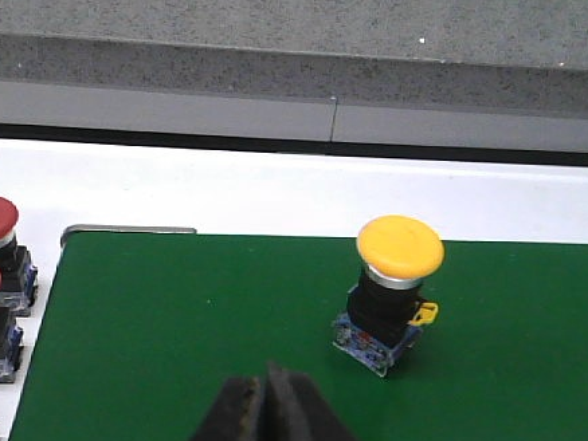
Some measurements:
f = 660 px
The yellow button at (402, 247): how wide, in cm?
3.7 cm

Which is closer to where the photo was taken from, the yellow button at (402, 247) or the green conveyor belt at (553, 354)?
the yellow button

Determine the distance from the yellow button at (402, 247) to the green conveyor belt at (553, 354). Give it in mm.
122 mm

